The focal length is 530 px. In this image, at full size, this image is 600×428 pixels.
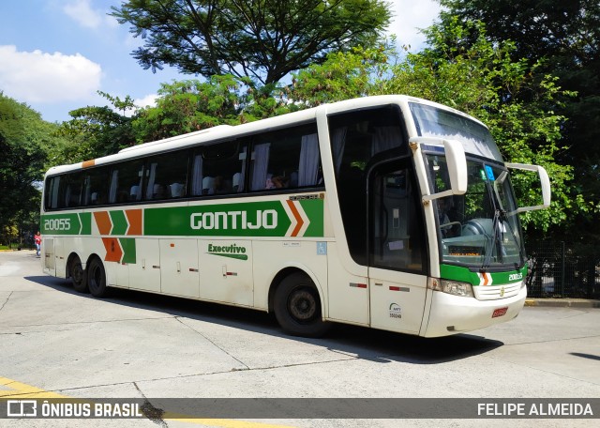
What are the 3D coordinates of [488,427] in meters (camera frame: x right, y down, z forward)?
(1.62, 1.83, 4.57)

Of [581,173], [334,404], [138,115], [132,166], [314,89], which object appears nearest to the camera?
[334,404]

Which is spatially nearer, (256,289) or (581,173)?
(256,289)

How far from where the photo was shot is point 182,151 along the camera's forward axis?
10.6m

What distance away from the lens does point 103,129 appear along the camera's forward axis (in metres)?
24.6

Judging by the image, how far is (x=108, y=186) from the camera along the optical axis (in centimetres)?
1284

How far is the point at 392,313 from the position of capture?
6.95m

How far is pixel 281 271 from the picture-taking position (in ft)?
28.1

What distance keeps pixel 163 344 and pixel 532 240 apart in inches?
448

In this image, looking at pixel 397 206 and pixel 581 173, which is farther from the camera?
pixel 581 173

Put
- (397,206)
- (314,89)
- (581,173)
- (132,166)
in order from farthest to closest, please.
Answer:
1. (314,89)
2. (581,173)
3. (132,166)
4. (397,206)

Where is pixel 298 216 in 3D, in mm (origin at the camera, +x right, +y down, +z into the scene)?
(-22, 36, 8195)

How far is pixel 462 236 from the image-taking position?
6781mm

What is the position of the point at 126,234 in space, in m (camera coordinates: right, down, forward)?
(-3.95, 0.46, 12.09)

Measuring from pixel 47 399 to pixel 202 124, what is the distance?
15.9 metres

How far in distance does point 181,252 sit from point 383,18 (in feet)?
56.1

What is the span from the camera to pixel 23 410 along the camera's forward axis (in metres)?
4.77

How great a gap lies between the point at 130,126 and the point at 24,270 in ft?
24.5

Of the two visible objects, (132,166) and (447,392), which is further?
(132,166)

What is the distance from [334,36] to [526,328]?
58.3ft

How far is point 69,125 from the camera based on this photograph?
2547cm

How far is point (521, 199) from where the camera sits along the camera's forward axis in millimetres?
13461

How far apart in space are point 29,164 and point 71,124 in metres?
32.1
